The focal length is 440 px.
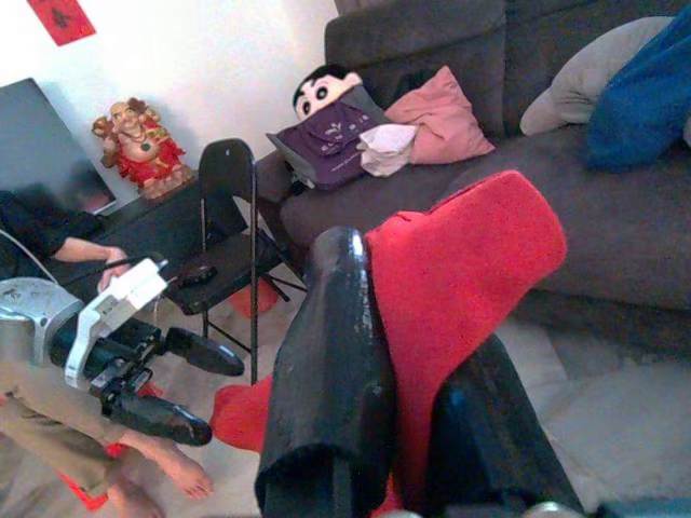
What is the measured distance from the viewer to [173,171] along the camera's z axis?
153.9cm

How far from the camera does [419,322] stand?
0.06 meters

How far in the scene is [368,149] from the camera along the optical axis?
3.468ft

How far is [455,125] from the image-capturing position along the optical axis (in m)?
0.97

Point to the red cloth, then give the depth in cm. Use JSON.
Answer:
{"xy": [454, 271], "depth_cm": 6.3}

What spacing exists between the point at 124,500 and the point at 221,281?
1.731 ft

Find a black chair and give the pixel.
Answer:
(232, 216)

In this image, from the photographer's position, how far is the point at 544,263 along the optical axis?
0.06 metres

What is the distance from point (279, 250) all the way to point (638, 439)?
2.800 ft

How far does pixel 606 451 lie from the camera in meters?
0.81

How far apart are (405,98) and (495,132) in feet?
0.76

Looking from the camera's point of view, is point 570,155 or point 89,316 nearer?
point 89,316

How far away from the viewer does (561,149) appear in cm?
81.6

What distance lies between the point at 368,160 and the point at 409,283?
3.378ft

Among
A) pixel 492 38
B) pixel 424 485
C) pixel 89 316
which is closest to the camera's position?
pixel 424 485

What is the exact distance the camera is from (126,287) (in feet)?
1.04

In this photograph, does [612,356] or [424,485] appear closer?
[424,485]

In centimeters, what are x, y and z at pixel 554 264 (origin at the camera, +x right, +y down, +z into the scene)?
(3.1, 0.2, 6.1)

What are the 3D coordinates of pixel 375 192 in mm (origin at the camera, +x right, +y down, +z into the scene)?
(85, -142, 1036)
